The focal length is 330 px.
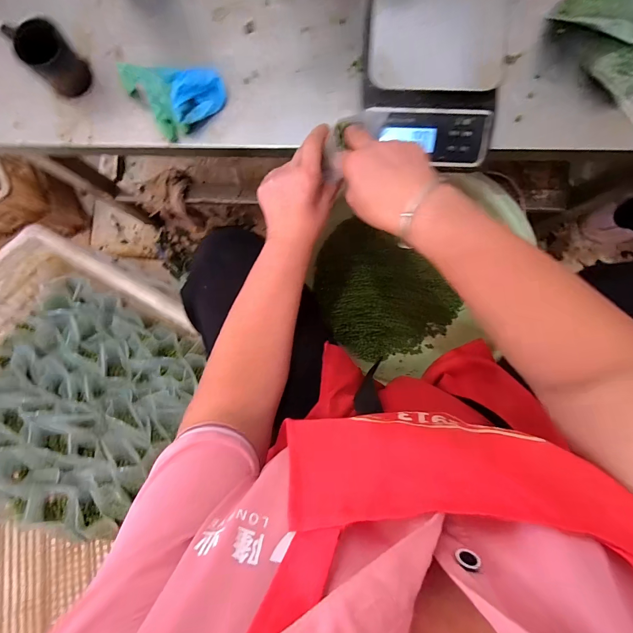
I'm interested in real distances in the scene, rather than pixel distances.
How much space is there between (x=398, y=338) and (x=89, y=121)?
0.598 m

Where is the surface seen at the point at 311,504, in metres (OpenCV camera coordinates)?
(-0.004, 0.118, 0.206)

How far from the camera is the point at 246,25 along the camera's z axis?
1.372 feet

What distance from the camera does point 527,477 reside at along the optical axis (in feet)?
0.642

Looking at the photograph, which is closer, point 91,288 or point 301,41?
point 301,41

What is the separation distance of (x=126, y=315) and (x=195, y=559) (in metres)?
0.487

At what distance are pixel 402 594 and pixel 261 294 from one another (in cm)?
25.0

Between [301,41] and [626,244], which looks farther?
[626,244]

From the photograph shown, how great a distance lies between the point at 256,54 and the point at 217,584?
0.546 metres

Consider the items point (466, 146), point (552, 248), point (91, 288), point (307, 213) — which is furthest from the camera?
point (552, 248)

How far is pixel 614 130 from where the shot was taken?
410mm

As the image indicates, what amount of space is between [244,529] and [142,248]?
87.7cm

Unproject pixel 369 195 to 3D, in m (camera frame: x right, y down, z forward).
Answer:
(0.048, -0.110, 0.299)

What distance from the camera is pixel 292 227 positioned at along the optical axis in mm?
351

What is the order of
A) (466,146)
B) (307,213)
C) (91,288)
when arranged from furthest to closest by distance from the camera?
(91,288) → (466,146) → (307,213)

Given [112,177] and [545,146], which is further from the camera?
[112,177]

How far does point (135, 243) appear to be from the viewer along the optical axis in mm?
880

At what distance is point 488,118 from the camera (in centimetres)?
38.3

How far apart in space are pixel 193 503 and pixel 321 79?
0.490 metres

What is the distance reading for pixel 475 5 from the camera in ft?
1.228

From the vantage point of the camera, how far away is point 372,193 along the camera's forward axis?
0.298 m

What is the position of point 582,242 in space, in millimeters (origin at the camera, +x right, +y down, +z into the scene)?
(668, -187, 852)

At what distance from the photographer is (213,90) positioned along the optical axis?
1.355 feet
